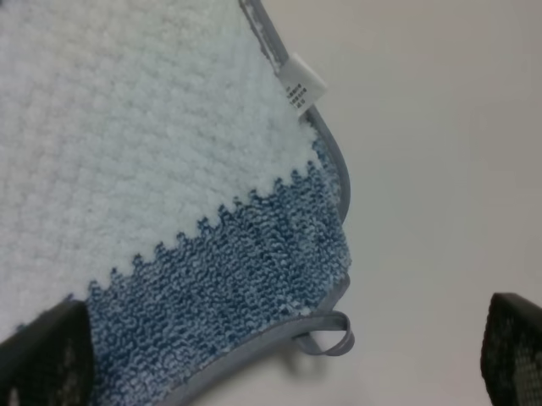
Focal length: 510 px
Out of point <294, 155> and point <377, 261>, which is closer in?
Point <294, 155>.

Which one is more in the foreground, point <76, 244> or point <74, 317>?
Point <74, 317>.

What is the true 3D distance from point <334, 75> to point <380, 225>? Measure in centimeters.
7.8 centimetres.

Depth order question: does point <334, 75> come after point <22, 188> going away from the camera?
Yes.

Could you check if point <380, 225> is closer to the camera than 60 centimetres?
Yes.

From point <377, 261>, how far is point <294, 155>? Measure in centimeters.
9.5 centimetres.

